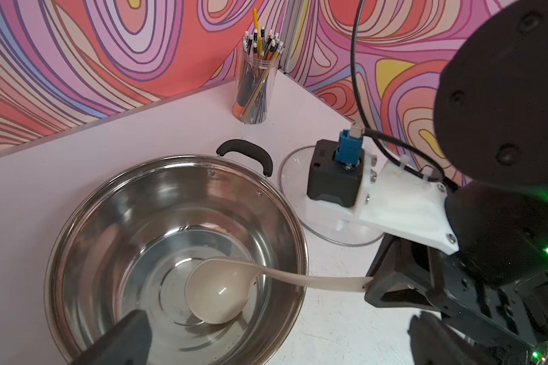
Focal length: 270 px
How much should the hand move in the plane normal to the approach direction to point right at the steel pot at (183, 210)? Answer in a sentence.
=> The gripper should go 14.6 centimetres left and 14.4 centimetres down.
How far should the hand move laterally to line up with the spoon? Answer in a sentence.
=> That's 7.5 centimetres left.
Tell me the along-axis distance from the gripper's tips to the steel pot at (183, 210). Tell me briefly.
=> 28.0 centimetres in the pointing direction.
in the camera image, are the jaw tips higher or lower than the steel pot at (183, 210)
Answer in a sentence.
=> The jaw tips are lower in the camera image.
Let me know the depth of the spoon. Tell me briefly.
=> Maybe 36.2 centimetres.
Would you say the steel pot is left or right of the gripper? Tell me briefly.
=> Confirmed: left.
